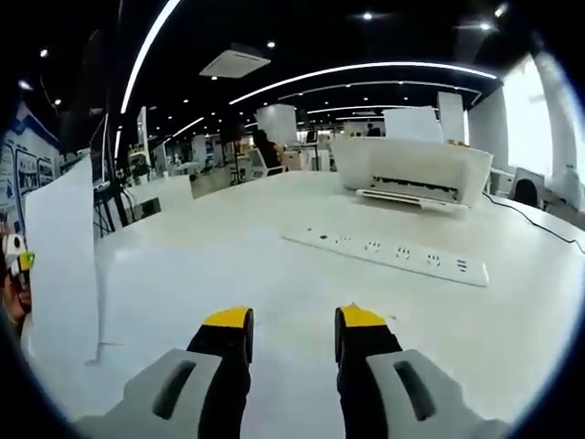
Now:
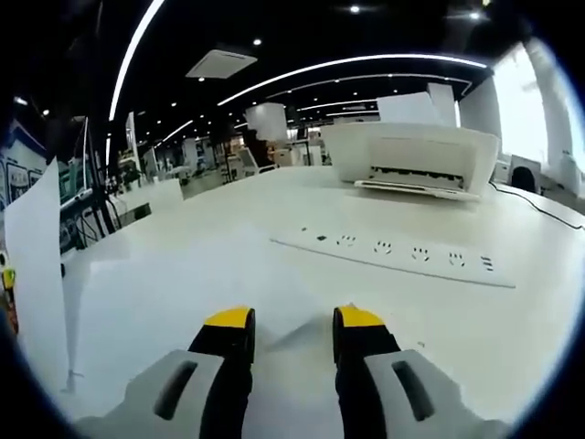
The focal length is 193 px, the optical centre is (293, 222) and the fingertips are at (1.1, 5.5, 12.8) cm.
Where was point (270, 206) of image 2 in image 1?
[278, 208]
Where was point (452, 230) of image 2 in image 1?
[445, 238]
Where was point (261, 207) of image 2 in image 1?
[271, 209]
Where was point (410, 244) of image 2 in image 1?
[406, 247]
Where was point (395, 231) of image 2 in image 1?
[392, 236]
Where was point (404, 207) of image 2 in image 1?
[401, 215]
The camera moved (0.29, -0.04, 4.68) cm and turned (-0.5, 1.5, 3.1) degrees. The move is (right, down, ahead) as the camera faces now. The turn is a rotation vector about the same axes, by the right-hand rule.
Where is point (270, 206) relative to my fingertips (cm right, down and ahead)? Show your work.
Match in image 1: (278, 208)
Lens distortion: small
With the camera's turn undone = (278, 208) rotated by (0.5, -1.5, -3.1) degrees = (272, 207)
Disparity in x = 272 - 270 = 2 px, too small to triangulate
Depth by eye ~ 37.0 cm
Right of the camera = (x - centre x) * depth / focal length = (270 - 293) * 37.0 / 193 = -4.4 cm
Down from the camera = (y - centre y) * depth / focal length = (206 - 222) * 37.0 / 193 = -3.1 cm
Offset = (right, down, depth) - fingertips = (-4.4, -3.1, 37.0) - (1.1, 5.5, 12.8) = (-5.5, -8.6, 24.2) cm
Between the fingers? no
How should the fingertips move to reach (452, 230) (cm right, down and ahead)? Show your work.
Match in image 1: (445, 238)
Lens distortion: too large to triangulate
Depth by eye ~ 19.2 cm
Right of the camera ~ 21.2 cm
Down from the camera ~ 1.2 cm
Offset = (right, down, depth) - fingertips = (21.2, 1.2, 19.2) - (1.1, 5.5, 12.8) = (20.1, -4.3, 6.4) cm
Between the fingers? no
